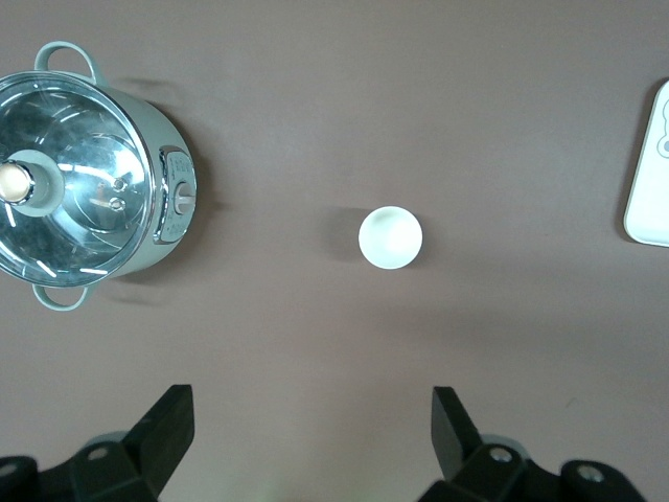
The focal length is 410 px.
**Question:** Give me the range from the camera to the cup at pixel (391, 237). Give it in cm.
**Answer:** 49.9 centimetres

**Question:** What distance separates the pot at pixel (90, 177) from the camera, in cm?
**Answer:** 51.4 centimetres

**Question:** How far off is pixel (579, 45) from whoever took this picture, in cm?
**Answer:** 52.3 centimetres

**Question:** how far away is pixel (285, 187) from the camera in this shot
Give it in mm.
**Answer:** 574 millimetres

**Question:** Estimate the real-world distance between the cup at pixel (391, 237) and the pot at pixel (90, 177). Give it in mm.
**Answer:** 391 millimetres

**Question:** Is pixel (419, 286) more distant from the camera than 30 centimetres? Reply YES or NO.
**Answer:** YES

